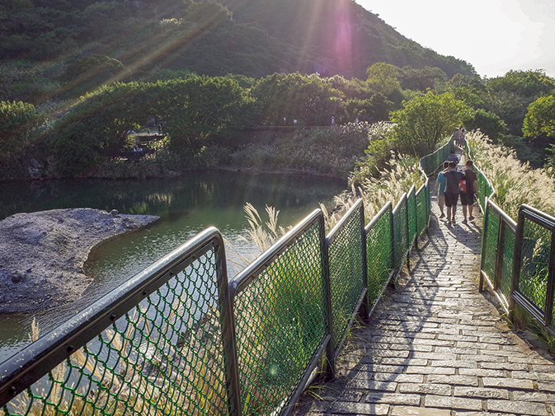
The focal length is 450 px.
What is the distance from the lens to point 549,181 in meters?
9.28

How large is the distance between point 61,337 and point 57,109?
45798 mm

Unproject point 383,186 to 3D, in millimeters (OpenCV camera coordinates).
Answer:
(3436, -701, 14487)

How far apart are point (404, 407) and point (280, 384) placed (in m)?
0.91

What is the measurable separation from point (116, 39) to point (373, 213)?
252ft

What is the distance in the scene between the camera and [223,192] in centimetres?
3088

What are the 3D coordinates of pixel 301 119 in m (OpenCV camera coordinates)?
(2.36, -8.69, 43.92)

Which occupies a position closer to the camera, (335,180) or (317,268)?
(317,268)

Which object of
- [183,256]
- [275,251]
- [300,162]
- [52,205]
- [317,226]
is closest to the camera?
[183,256]

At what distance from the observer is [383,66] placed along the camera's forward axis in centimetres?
6295

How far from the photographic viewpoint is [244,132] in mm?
42912

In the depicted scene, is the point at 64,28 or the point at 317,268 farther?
the point at 64,28

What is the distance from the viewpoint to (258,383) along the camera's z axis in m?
2.82

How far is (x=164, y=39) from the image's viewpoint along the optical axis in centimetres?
7630

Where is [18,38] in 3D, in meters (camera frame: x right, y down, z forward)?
(-36.05, -23.72, 63.46)

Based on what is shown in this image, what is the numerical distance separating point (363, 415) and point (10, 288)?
14908 millimetres

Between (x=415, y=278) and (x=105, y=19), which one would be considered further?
(x=105, y=19)

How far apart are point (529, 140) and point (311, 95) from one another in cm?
1992

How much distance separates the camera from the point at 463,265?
7283 mm

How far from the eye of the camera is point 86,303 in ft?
44.9

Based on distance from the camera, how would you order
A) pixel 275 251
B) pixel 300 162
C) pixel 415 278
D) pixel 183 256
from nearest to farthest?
pixel 183 256 < pixel 275 251 < pixel 415 278 < pixel 300 162

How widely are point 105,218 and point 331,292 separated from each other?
21329mm

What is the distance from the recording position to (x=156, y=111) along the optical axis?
3955 centimetres
